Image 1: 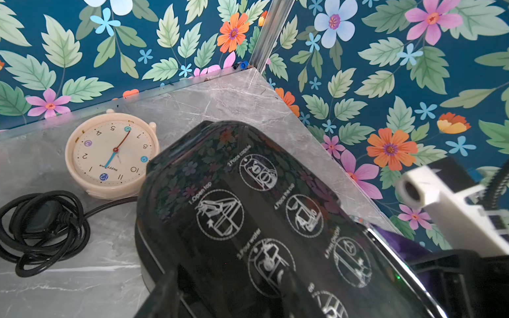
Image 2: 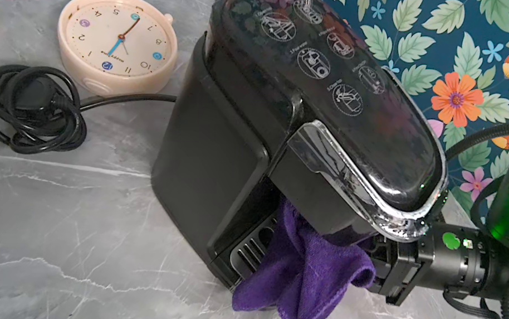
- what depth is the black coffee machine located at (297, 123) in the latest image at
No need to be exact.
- ~23 cm
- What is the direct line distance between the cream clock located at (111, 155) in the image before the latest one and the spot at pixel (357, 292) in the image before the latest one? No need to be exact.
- ~32 cm
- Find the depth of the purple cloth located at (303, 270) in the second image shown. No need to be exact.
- ~30 cm
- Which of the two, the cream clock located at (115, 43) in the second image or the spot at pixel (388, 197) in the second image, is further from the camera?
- the cream clock located at (115, 43) in the second image
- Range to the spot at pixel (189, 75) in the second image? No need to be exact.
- ~30 cm
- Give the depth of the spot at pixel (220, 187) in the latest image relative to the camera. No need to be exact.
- ~32 cm
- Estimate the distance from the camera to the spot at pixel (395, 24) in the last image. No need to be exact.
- ~64 cm
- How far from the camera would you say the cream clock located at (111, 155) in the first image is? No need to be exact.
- ~30 cm
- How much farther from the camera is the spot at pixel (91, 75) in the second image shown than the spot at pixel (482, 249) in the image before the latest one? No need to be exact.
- 24 cm
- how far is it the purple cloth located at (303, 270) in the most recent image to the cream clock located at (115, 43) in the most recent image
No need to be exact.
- ~33 cm
